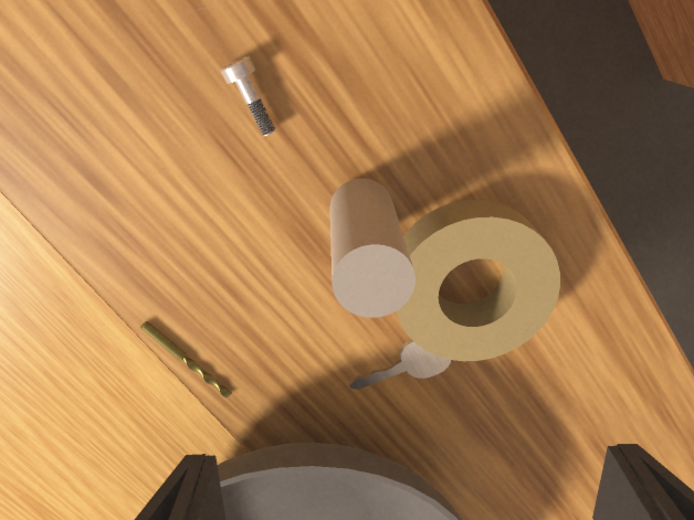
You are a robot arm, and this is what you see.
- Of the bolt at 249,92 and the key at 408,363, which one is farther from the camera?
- the key
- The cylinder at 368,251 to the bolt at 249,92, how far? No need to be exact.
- 8 cm
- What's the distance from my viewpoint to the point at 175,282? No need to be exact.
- 24 cm
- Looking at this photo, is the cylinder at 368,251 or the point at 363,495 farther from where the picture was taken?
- the point at 363,495
